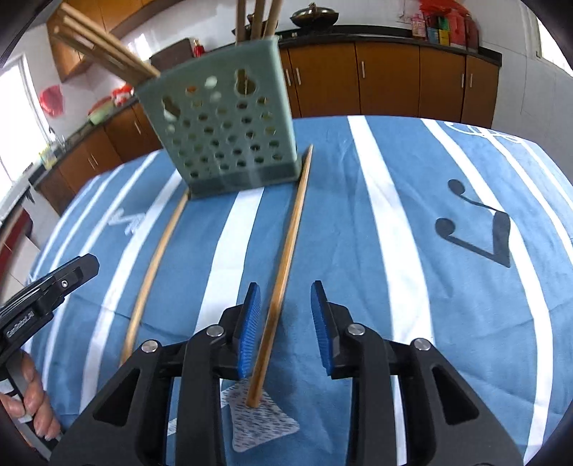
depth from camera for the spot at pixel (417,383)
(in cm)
That's 5.0 cm.
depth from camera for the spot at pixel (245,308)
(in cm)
Roughly 9.6 cm.
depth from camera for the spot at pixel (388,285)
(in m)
Looks like 0.133 m.
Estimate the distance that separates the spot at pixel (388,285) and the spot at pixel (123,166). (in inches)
~22.3 in
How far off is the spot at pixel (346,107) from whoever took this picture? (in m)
The spot at pixel (346,107) sits about 1.163 m away.
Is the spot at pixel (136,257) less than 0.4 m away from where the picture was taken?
Yep
